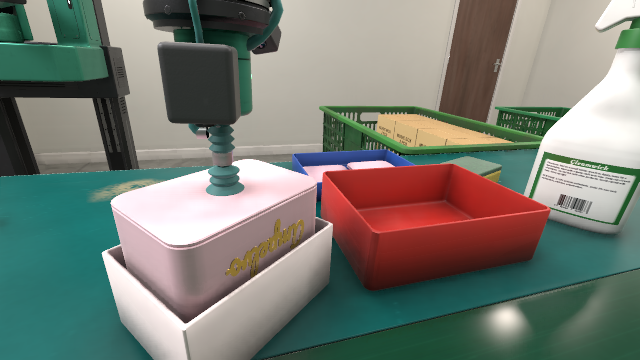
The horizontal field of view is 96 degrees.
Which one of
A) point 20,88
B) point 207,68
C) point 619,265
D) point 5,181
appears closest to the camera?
point 207,68

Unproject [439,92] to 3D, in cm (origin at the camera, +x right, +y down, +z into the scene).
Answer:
(142.0, -104.0, 343.6)

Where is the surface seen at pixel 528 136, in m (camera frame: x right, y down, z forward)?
(0.603, -0.126, 0.836)

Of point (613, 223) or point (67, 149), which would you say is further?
point (67, 149)

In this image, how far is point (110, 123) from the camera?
1077 millimetres

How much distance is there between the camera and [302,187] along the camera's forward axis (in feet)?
0.665

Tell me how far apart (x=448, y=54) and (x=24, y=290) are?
381.3 centimetres

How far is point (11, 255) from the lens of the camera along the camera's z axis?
27.0cm

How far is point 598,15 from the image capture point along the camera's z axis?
9.873 feet

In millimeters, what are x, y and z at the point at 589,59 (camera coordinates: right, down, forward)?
(2899, -1296, 3110)

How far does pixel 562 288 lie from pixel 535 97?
4410 mm

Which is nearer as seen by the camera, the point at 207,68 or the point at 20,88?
the point at 207,68

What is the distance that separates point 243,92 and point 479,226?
0.727 feet

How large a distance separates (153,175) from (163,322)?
1.239 ft

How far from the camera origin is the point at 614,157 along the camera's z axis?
32.3 centimetres

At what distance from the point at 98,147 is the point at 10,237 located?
9.593 ft

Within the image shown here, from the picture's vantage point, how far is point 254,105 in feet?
9.513

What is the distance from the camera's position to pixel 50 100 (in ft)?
7.926

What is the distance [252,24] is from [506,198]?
0.313 meters

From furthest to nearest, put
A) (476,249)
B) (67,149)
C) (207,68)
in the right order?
(67,149) → (476,249) → (207,68)

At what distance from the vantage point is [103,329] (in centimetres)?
20.2

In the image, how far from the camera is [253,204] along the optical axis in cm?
17.5

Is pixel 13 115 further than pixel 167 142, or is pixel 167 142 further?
pixel 167 142
